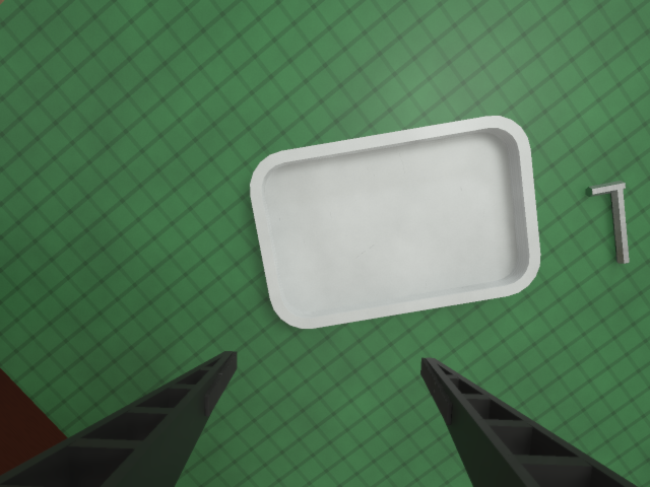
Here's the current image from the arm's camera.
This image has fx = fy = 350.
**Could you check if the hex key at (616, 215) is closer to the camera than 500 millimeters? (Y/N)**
Y.

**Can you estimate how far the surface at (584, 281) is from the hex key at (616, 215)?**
52 millimeters.

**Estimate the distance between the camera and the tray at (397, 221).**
252 millimeters.

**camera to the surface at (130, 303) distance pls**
259 millimeters.

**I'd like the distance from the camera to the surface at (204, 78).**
241 millimeters.

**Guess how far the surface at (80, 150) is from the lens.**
246 millimeters.

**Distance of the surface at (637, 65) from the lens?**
244 millimeters.

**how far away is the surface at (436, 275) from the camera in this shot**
257 millimeters.

